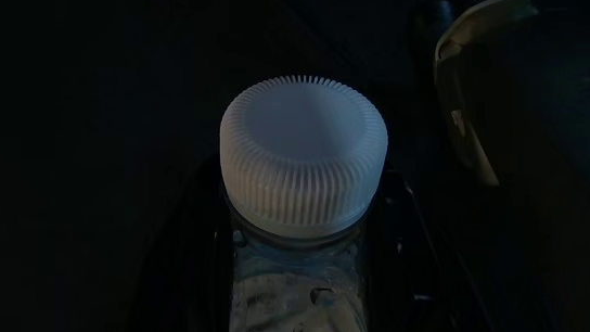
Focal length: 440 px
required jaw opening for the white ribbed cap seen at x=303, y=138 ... 3 centimeters
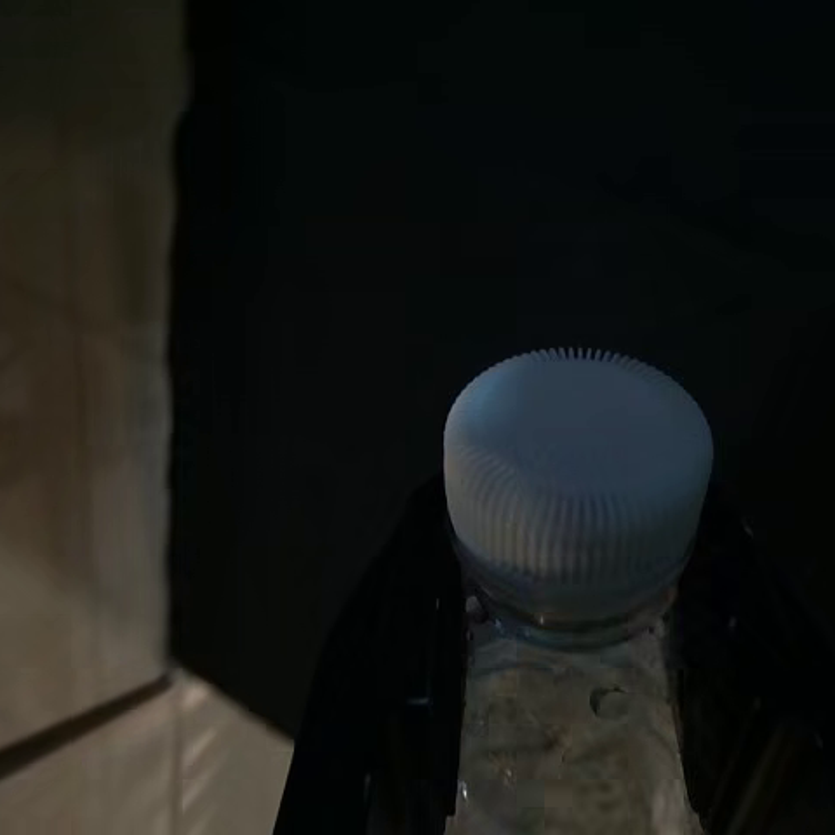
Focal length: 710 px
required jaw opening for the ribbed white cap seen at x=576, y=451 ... 3 centimeters
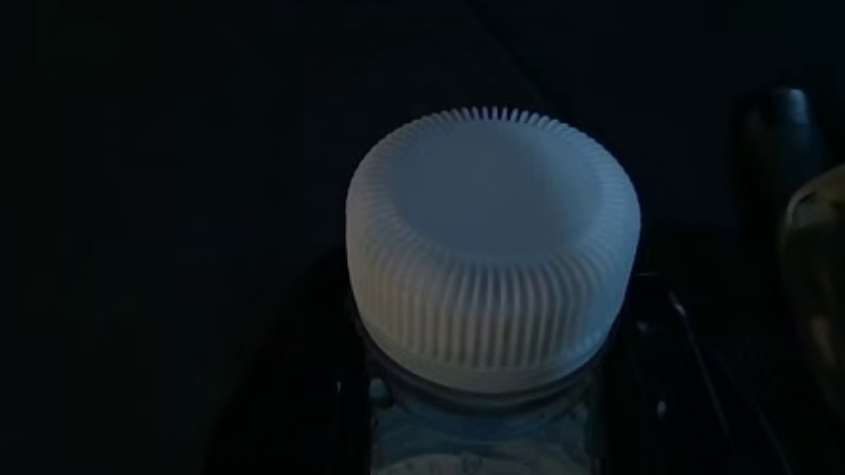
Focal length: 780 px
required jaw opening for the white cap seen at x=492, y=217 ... 3 centimeters
